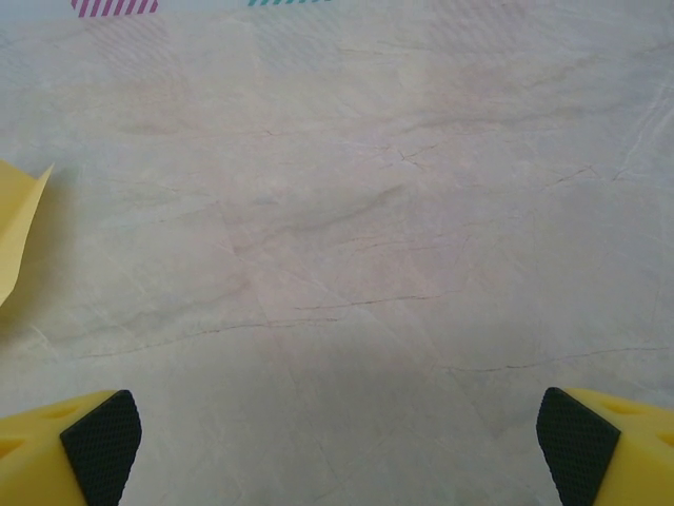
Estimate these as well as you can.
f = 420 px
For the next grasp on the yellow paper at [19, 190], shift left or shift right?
Left

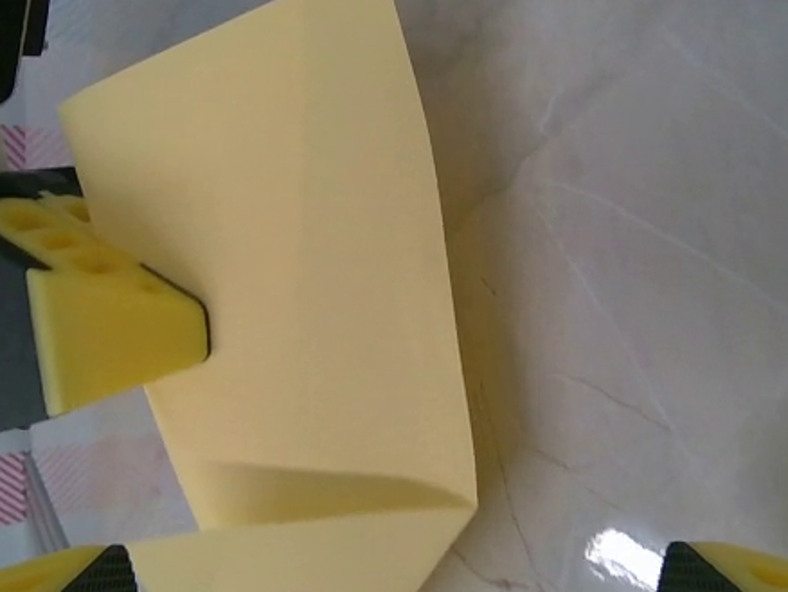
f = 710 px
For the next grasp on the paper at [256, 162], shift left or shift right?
Left

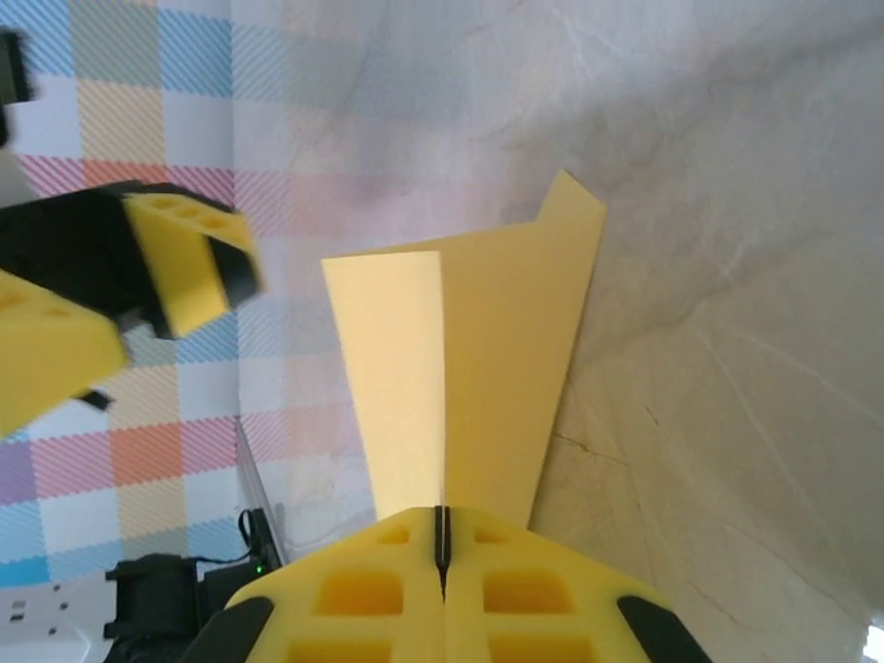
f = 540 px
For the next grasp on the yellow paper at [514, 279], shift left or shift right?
Right

